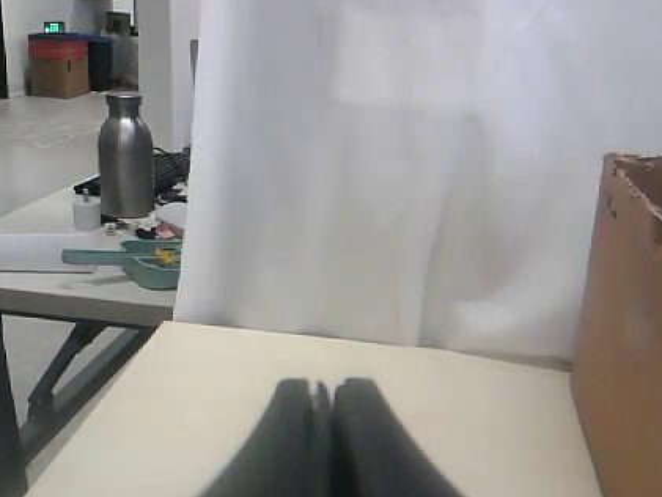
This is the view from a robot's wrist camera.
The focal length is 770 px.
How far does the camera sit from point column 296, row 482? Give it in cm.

Depth: 8.6 cm.

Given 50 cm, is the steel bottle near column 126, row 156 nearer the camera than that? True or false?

false

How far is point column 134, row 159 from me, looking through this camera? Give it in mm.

Estimated at 1128 mm.

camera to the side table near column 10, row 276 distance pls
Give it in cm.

Somewhere near 102.1 cm.

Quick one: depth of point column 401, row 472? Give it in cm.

The camera is 8.9 cm from point column 401, row 472.

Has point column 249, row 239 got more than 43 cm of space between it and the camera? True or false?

true

